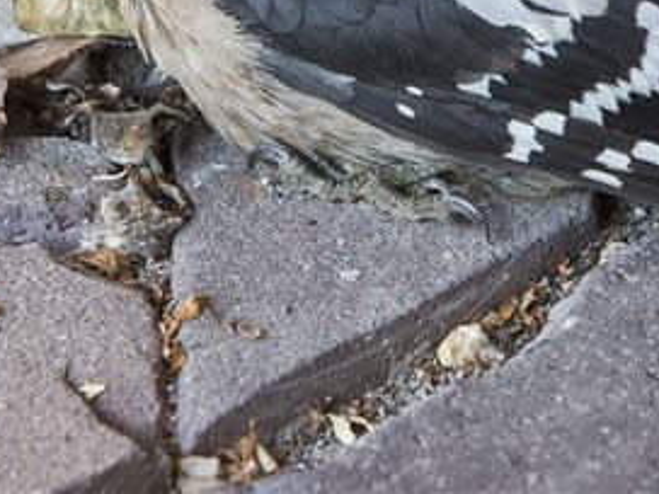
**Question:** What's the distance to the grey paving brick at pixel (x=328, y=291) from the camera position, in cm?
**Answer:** I'd say 49.2cm.

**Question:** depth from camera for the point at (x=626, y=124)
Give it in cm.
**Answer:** Approximately 50.2cm.

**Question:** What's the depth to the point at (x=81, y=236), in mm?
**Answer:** That's 512mm.

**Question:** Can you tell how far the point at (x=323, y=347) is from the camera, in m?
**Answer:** Roughly 0.475m from the viewpoint.

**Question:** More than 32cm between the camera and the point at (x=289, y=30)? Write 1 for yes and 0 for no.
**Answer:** 1

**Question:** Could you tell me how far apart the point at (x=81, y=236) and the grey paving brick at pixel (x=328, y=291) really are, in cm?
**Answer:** Roughly 5.0cm.

